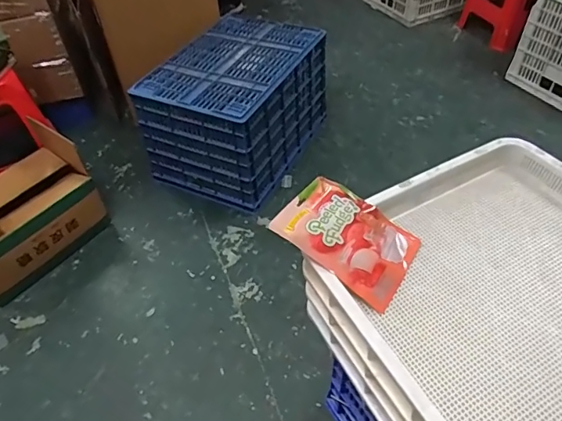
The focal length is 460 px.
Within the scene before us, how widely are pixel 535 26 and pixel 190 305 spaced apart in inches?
71.81

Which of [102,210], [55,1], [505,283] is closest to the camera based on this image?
[505,283]

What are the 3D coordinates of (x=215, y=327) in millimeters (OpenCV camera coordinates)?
(-196, 351, 1378)

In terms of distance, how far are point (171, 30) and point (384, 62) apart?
109.6 cm

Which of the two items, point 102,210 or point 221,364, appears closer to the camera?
point 221,364

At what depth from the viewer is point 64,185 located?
1499mm

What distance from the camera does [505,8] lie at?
2.261 meters

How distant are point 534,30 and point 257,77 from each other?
128.7 centimetres

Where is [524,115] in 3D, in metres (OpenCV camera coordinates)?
(1.077, -0.420, 2.028)

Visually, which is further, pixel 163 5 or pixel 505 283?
pixel 163 5

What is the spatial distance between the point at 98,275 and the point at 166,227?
0.283 m

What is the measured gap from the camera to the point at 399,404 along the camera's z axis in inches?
24.43

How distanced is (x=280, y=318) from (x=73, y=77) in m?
1.310

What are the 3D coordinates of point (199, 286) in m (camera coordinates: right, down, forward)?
(-0.263, 0.245, 1.477)

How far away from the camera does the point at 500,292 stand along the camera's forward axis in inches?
28.03

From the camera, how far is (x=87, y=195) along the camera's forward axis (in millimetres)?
1544

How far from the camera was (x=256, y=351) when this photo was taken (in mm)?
1318

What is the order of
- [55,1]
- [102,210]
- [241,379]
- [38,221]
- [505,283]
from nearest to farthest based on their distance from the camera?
1. [505,283]
2. [241,379]
3. [38,221]
4. [102,210]
5. [55,1]

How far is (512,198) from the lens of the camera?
2.696ft

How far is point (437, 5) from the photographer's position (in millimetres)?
2564

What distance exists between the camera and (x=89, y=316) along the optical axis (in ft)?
4.637

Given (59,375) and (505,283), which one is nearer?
(505,283)

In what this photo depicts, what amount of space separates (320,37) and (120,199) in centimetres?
97.0
